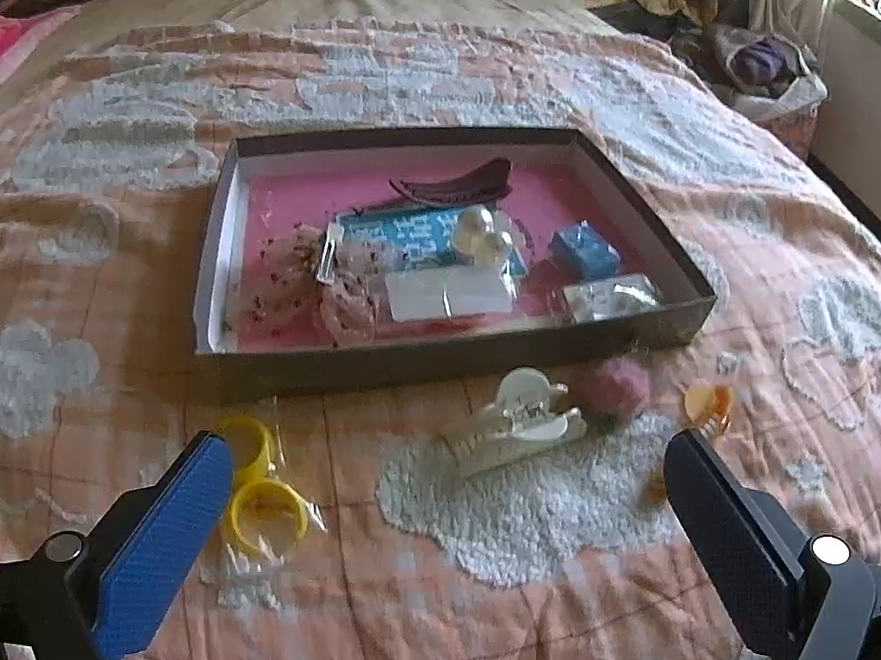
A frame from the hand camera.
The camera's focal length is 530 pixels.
If objects are stored in an array ordered by image column, with index 0 at the left, which gets the last index: the dark red hair clip at [459, 183] or the pink fuzzy ball? the pink fuzzy ball
If this photo were rotated 90 degrees counterclockwise, would the dark red hair clip at [459, 183] be above or below the pink fuzzy ball? below
If the camera were level and pointing due north, would the orange clip at [709, 404] be toward the east or west? east
With fake shallow focus locked on the nearest part of the scene, which of the pink fuzzy ball or the dark red hair clip at [459, 183] would look crisper? the pink fuzzy ball
Scanning this image left to right, as in English, would you reach the shallow grey box at [240, 259] after or before the centre? before
